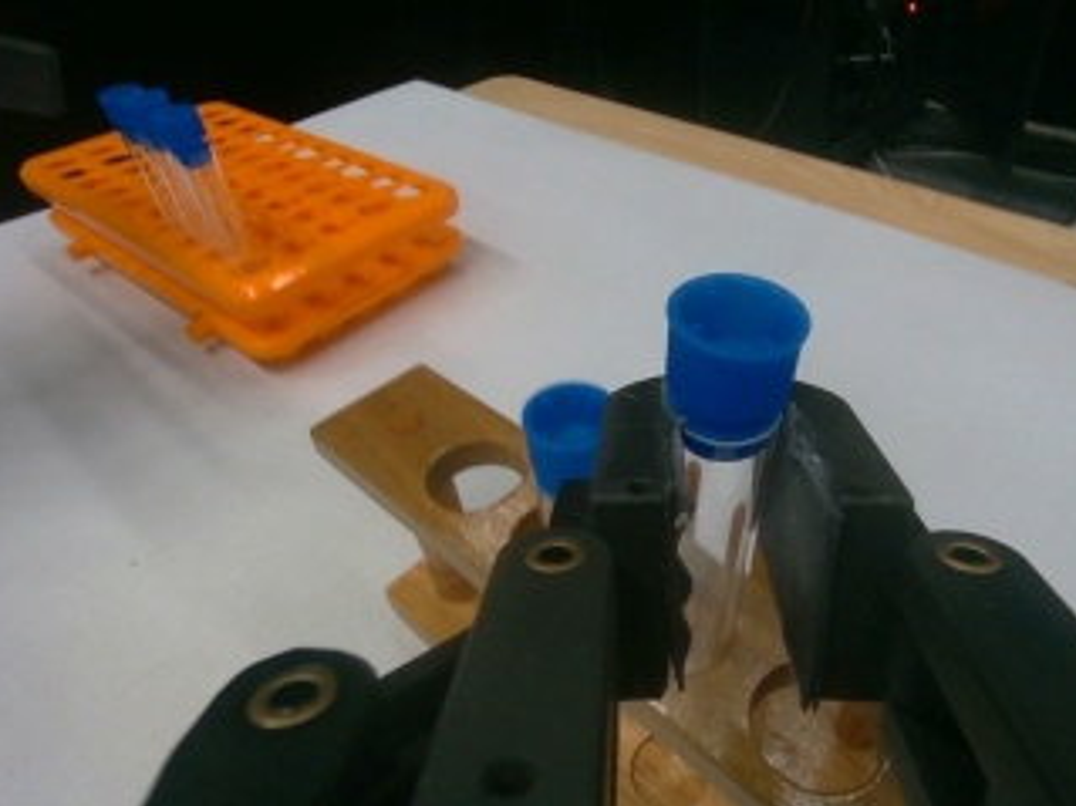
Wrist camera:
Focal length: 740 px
With respect to the orange rack at pixel (345, 214), is the blue cap at pixel (740, 322) on the right or the left as seen in the photo?
right
Would you say the orange rack at pixel (345, 214) is closer to the viewer than the blue cap at pixel (740, 322), or farther from the viewer?
farther
